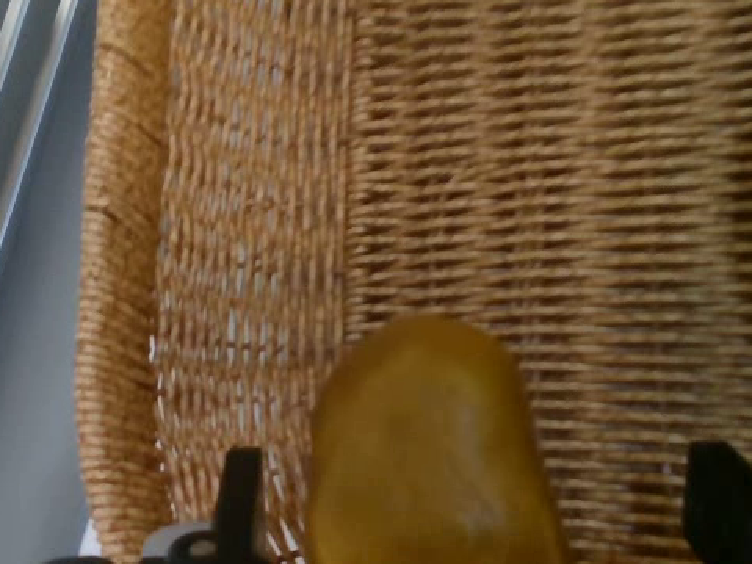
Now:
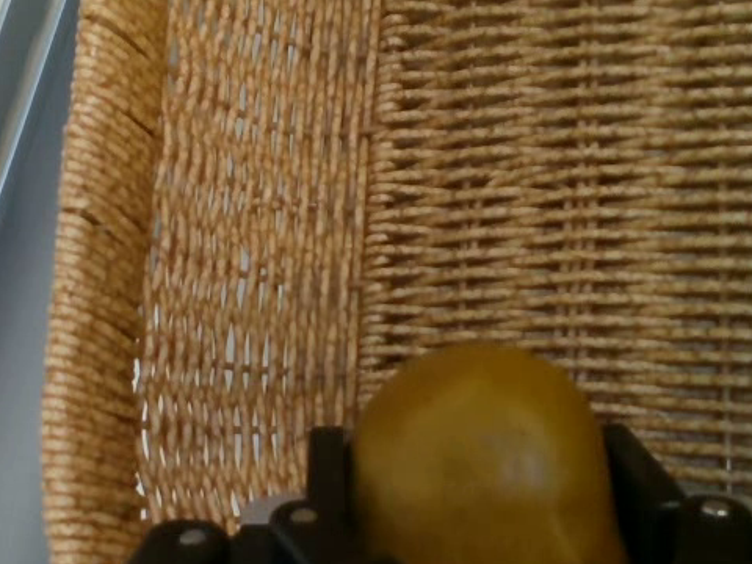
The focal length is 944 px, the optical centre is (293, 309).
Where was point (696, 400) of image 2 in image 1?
[633, 355]
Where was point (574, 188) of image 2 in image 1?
[523, 181]
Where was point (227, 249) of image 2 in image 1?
[226, 243]
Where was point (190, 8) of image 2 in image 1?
[188, 37]
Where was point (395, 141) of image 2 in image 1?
[369, 147]
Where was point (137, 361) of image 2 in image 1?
[152, 337]
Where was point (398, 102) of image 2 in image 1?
[371, 113]
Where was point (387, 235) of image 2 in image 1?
[365, 227]
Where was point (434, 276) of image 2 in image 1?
[407, 261]
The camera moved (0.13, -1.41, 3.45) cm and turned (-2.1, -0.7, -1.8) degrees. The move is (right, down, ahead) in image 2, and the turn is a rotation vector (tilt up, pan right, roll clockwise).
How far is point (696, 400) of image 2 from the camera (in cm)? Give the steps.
Same point in image 1: (633, 355)
Lens distortion: small
Corrected for the turn = (633, 355) rotated by (2.1, 0.7, 1.8) degrees = (645, 331)
Disparity in y = 331 - 400 = -69 px
Pixels from centre = 331 - 309 = 22 px
Depth = (focal length · move down - pixels from centre · move ahead) / disparity = (944 · (-1.41) - 22 · 3.45) / (-69) = (-1331.04 - 75.9) / (-69) = -1406.94 / (-69) = 20.4 cm
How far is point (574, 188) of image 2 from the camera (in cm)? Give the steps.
Same point in image 1: (523, 181)
Lens distortion: small
Corrected for the turn = (523, 181) rotated by (2.1, 0.7, 1.8) degrees = (541, 153)
Disparity in y = 153 - 188 = -35 px
Pixels from centre = 153 - 309 = -156 px
Depth = (focal length · move down - pixels from centre · move ahead) / disparity = (944 · (-1.41) - (-156) · 3.45) / (-35) = (-1331.04 - (-538.2)) / (-35) = -792.84 / (-35) = 22.7 cm
